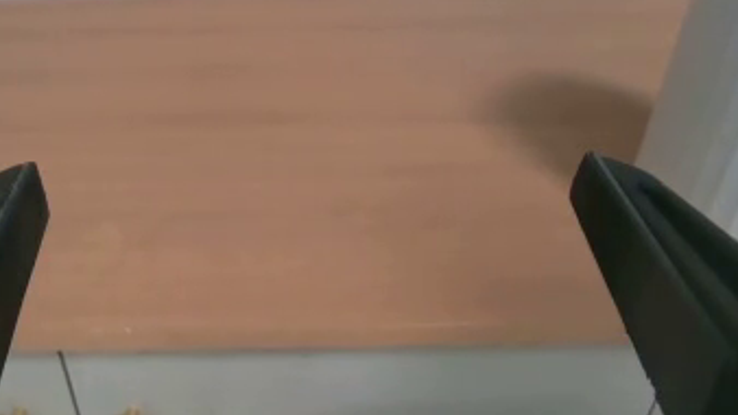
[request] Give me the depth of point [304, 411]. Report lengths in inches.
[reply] 18.8 in
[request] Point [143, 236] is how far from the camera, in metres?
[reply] 0.468 m
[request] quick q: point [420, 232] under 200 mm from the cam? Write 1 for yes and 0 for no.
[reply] 0
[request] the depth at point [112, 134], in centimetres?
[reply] 57.7 cm
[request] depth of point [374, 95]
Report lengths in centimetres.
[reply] 66.5 cm
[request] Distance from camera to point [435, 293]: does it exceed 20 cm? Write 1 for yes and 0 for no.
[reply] 1
